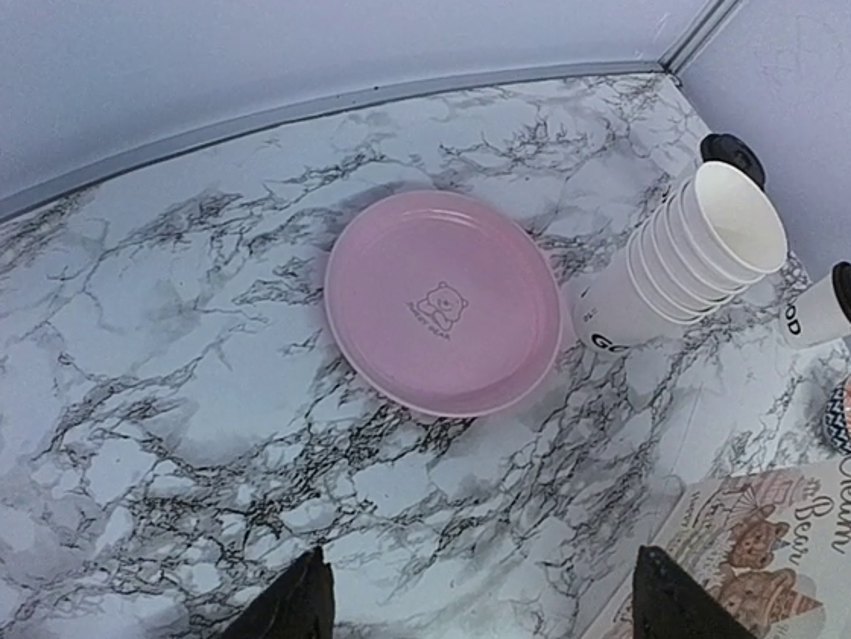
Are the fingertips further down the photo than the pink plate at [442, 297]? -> yes
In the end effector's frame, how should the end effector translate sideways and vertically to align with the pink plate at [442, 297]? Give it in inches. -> left 1.2 in / down 3.2 in
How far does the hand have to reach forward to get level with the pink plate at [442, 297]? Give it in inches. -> 13.1 in
